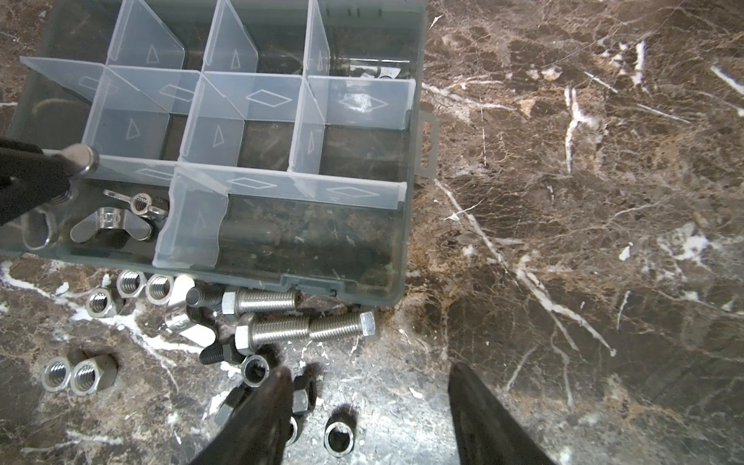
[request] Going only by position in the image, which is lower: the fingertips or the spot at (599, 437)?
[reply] the spot at (599, 437)
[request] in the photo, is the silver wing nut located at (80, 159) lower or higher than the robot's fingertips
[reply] higher
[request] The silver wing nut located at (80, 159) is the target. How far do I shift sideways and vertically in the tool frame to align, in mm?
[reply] 146 millimeters left, 58 millimeters up
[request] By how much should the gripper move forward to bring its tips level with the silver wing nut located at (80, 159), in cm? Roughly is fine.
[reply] 7 centimeters
